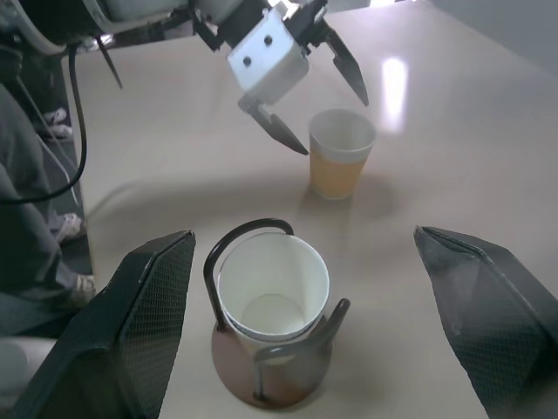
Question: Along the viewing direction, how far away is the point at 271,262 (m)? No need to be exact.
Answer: 0.27 metres

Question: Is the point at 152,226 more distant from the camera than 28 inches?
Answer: no

